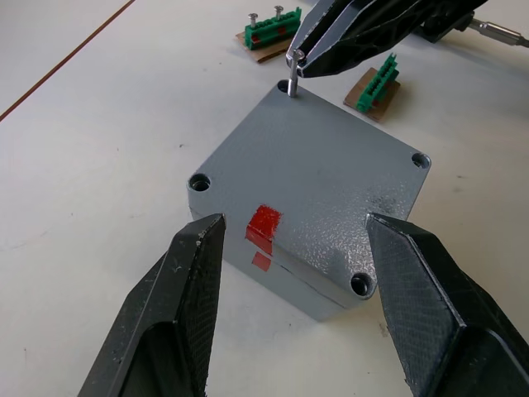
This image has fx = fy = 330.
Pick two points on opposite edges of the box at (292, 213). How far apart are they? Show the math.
Real size ≈ 8.7 cm
Edges: (256, 281), (348, 113)
Size in pixels = sqrt((348 - 256)^2 + (281 - 113)^2) = 192 px
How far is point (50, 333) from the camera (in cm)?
14.3
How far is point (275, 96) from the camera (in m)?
0.143
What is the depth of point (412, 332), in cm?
7.0
